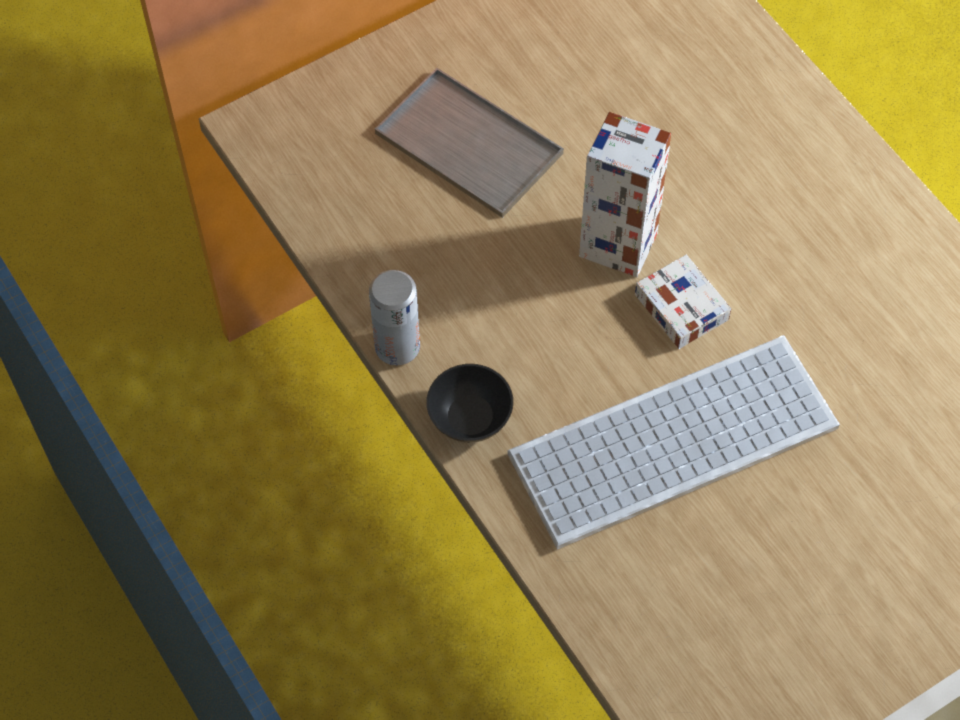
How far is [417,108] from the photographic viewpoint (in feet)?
7.79

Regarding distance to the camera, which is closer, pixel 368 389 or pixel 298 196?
pixel 298 196

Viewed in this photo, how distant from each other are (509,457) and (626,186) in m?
0.33

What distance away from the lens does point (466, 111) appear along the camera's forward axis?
2370 mm

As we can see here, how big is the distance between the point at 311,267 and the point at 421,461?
0.68m

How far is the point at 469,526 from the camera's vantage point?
2.82 metres

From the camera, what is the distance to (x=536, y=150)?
2.34 m

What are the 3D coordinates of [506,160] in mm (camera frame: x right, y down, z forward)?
(33, -248, 2333)

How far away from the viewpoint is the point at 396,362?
85.96 inches

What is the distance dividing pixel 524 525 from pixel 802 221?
0.53 m

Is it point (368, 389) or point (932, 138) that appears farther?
point (932, 138)

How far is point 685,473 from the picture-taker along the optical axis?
2106mm

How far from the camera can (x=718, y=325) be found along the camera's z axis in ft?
7.27

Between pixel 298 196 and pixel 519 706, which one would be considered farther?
pixel 519 706

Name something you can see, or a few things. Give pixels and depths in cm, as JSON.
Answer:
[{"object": "bowl", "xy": [469, 402], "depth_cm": 216.6}, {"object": "tray", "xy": [469, 142], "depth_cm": 234.7}]

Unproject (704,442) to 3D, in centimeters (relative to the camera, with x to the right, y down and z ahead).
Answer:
(25.5, 9.4, 212.4)

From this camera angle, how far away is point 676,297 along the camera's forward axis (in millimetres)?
2206

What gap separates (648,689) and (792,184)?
68.3cm
